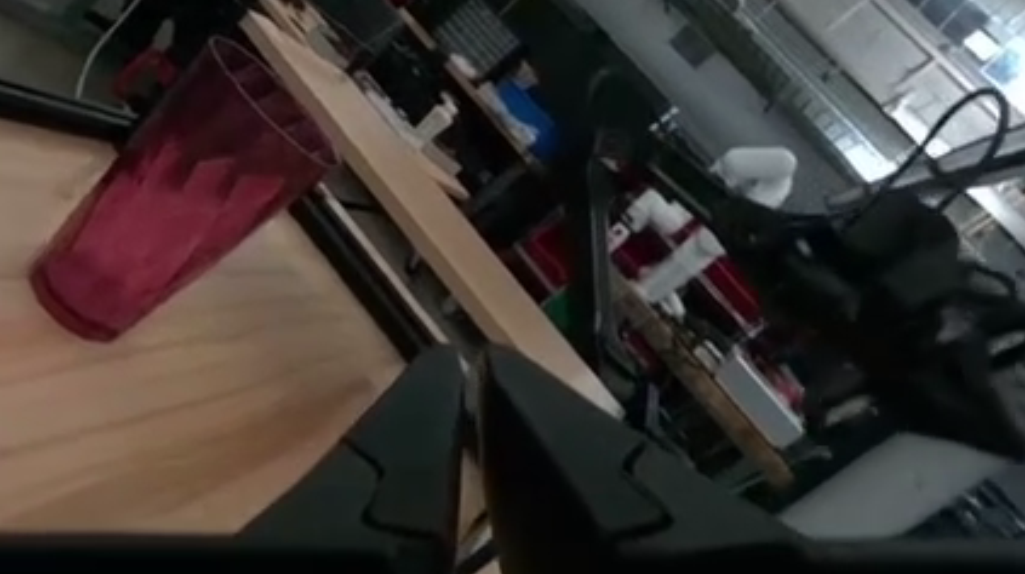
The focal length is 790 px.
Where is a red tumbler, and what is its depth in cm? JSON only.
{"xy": [231, 153], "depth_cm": 37.5}
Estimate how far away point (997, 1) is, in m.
3.240
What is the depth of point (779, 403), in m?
2.338
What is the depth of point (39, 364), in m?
0.377
